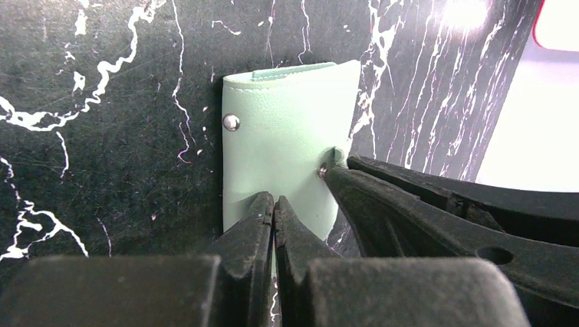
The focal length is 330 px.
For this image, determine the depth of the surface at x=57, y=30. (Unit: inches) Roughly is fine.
About 3 inches.

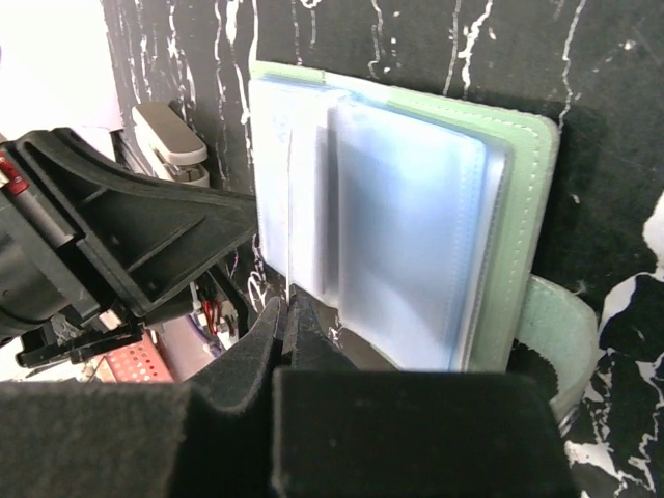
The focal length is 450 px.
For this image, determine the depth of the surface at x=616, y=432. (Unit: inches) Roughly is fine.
About 5 inches.

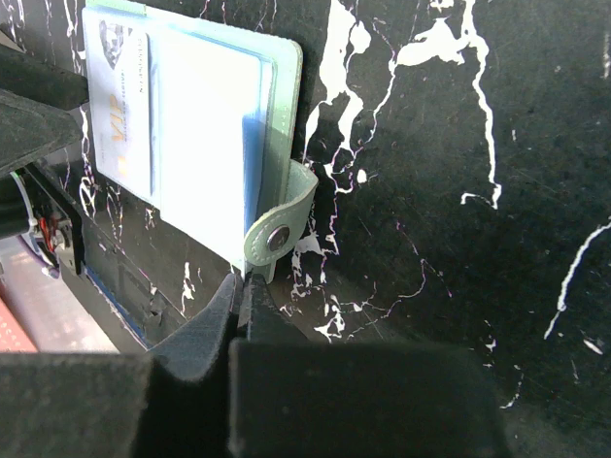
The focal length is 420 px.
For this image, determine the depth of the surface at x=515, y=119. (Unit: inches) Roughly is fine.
About 4 inches.

